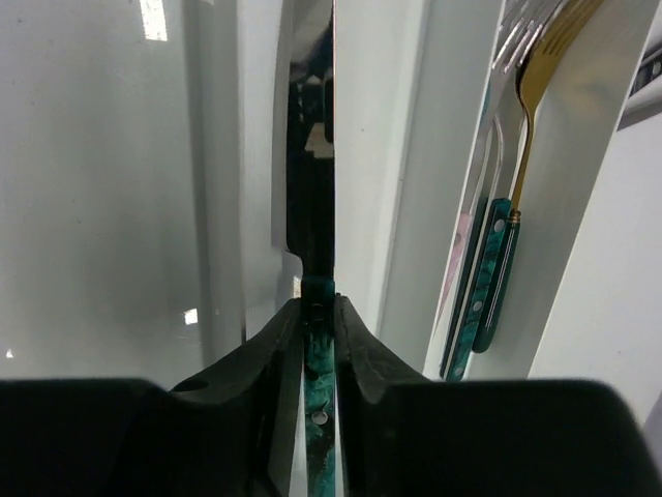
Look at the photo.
Query: Which sits further from the lens, point (297, 262) or point (501, 338)?
Result: Point (501, 338)
